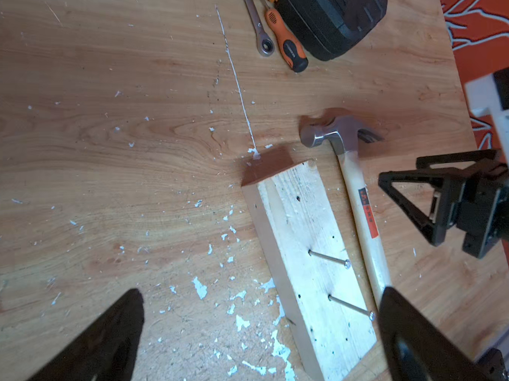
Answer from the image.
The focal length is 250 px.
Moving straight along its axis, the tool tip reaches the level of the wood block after one hundred forty-nine millimetres.
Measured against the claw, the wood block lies right.
